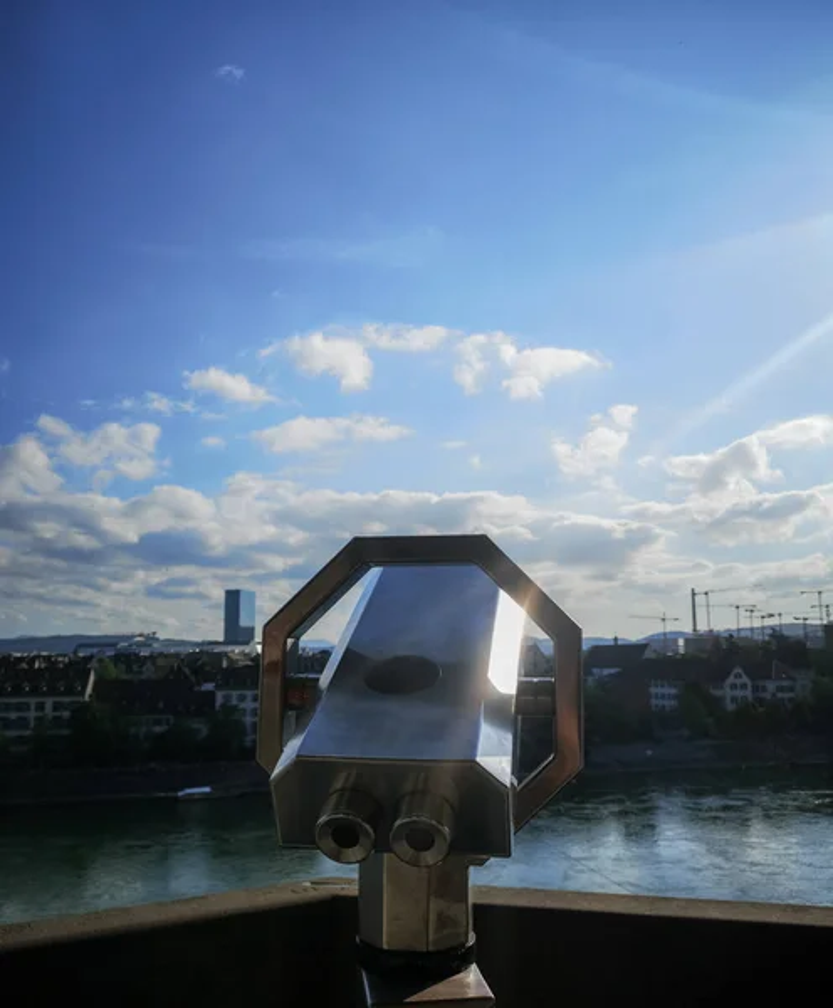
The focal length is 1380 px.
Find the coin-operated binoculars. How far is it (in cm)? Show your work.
Pixel: (415, 745)
Edges: (402, 1003), (429, 536)
Span in pixels = √((429 − 402)² + (1003 − 536)²) = 468 px
True span ≈ 62.0 cm
Depth = focal length × true span / span in pixels = 1380 × 62.0 / 468 = 182.8 cm
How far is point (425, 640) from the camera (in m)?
1.912
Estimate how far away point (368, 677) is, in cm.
186.5
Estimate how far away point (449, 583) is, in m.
2.035
